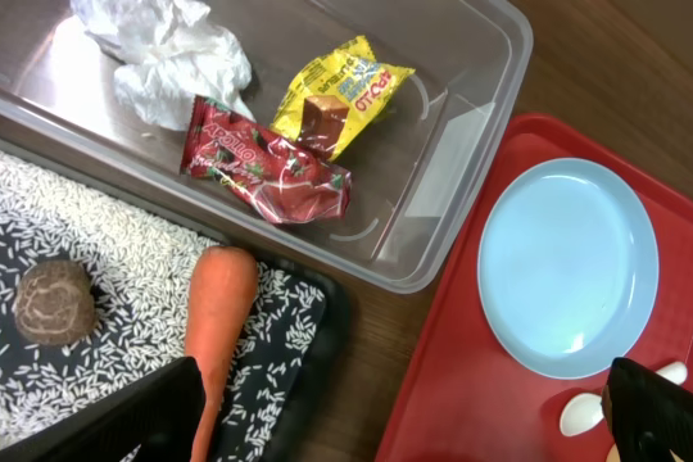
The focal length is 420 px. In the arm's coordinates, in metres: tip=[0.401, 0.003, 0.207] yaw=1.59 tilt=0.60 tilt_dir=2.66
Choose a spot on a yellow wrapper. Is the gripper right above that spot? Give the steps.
Yellow wrapper: at (343, 95)
Spot straight below the gripper: (312, 294)
Offset right in the picture ~ 0.014 m
Offset up in the picture ~ 0.133 m
Picture right, in the arm's axes = (cos(yaw), sin(yaw)) = (cos(1.59), sin(1.59)) = (-0.019, 1.000)
Picture up, in the arm's axes = (-sin(yaw), cos(yaw)) = (-1.000, -0.019)
Move = offset right * picture right + offset up * picture up = 0.014 * (-0.019, 1.000) + 0.133 * (-1.000, -0.019) = (-0.133, 0.011) m
Target = tip + move = (0.401, 0.003) + (-0.133, 0.011) = (0.268, 0.014) m
Distance to move = sqrt((-0.133)**2 + 0.011**2) = 0.133 m
Lined up (within 0.02 m)? 0.133 >= 0.02, so no
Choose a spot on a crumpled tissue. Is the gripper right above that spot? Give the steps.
Crumpled tissue: at (170, 64)
Spot straight below the gripper: (312, 294)
Offset right in the picture ~ -0.089 m
Offset up in the picture ~ 0.139 m
Picture right, in the arm's axes = (cos(yaw), sin(yaw)) = (cos(1.59), sin(1.59)) = (-0.019, 1.000)
Picture up, in the arm's axes = (-sin(yaw), cos(yaw)) = (-1.000, -0.019)
Move = offset right * picture right + offset up * picture up = -0.089 * (-0.019, 1.000) + 0.139 * (-1.000, -0.019) = (-0.137, -0.092) m
Target = tip + move = (0.401, 0.003) + (-0.137, -0.092) = (0.264, -0.089) m
Distance to move = sqrt((-0.137)**2 + (-0.092)**2) = 0.165 m
Lined up (within 0.02 m)? 0.165 >= 0.02, so no
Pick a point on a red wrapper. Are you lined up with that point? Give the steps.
Red wrapper: at (265, 167)
Spot straight below the gripper: (312, 294)
Offset right in the picture ~ -0.034 m
Offset up in the picture ~ 0.084 m
Picture right, in the arm's axes = (cos(yaw), sin(yaw)) = (cos(1.59), sin(1.59)) = (-0.019, 1.000)
Picture up, in the arm's axes = (-sin(yaw), cos(yaw)) = (-1.000, -0.019)
Move = offset right * picture right + offset up * picture up = -0.034 * (-0.019, 1.000) + 0.084 * (-1.000, -0.019) = (-0.083, -0.036) m
Target = tip + move = (0.401, 0.003) + (-0.083, -0.036) = (0.318, -0.033) m
Distance to move = sqrt((-0.083)**2 + (-0.036)**2) = 0.090 m
Lined up (within 0.02 m)? 0.090 >= 0.02, so no
